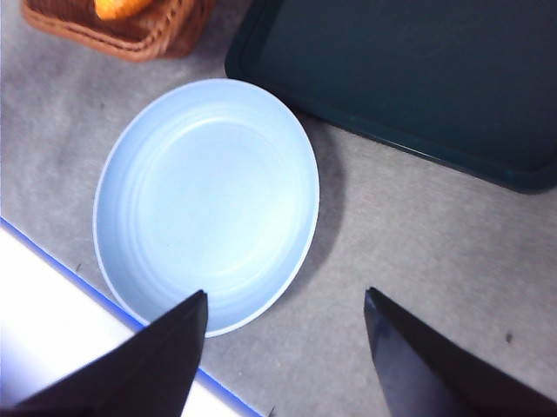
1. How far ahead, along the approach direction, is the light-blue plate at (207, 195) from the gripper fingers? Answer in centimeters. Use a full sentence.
The axial distance from the jaws to the light-blue plate at (207, 195) is 20.4 cm.
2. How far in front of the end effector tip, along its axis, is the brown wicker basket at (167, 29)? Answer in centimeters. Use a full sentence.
The approach-axis offset between the TCP and the brown wicker basket at (167, 29) is 22.0 cm.
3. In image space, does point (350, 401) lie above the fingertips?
No.
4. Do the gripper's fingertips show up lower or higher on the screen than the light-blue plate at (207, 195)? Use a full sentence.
The gripper's fingertips are lower in the picture.
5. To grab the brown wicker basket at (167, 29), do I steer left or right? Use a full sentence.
The brown wicker basket at (167, 29) is positioned to the gripper's left.
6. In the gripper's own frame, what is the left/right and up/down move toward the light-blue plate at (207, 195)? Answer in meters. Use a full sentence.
The sideways and vertical offset from the gripper's axis to the light-blue plate at (207, 195) is 0.065 m left and 0.037 m down.
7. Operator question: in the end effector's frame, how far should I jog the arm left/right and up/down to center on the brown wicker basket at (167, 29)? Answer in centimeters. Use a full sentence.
To line the gripper up with the brown wicker basket at (167, 29) in its own frame, it should move 8.9 cm left and 8.9 cm up.
